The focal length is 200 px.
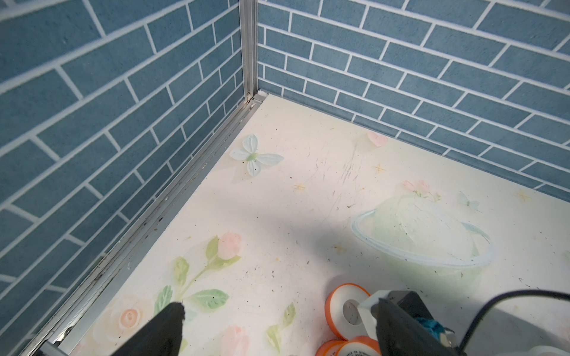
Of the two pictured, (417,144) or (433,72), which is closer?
(433,72)

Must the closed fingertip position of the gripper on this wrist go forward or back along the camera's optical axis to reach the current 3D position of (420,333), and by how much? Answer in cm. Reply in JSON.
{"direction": "back", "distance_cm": 2.5}

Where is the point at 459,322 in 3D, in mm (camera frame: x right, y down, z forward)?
(283, 192, 310)

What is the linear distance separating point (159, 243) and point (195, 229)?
5.9cm

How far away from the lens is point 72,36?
0.700ft

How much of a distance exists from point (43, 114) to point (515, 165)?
0.851 meters

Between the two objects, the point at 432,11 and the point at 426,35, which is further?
the point at 426,35

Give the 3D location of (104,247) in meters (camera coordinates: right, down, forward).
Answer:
(-0.300, 0.091, 0.345)

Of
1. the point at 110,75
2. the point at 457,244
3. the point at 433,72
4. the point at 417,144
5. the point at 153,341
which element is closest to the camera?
the point at 153,341

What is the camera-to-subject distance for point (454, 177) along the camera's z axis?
0.465m

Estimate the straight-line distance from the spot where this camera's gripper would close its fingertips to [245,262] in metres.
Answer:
0.248

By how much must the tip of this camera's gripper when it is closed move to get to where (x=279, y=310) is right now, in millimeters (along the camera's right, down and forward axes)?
(2, 117, 203)

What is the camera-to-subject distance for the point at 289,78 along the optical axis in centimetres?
55.7

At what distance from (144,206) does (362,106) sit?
559 millimetres

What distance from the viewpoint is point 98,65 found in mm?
244

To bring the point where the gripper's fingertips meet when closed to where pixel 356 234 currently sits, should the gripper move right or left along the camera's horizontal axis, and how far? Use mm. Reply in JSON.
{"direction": "right", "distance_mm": 144}

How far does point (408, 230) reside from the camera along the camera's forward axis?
1.261 feet

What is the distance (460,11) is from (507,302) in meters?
0.468

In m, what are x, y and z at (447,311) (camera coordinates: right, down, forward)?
(0.270, 0.180, 0.317)

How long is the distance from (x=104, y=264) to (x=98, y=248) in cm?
3.3

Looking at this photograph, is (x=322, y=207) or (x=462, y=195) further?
(x=462, y=195)

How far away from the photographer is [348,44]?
0.443 meters

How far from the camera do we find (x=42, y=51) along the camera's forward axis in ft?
0.645

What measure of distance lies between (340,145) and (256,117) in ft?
0.721

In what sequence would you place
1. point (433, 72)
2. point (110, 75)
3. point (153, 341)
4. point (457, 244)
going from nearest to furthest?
point (153, 341) < point (110, 75) < point (457, 244) < point (433, 72)

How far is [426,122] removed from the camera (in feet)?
1.609

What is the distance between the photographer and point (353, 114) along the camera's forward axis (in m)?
0.551
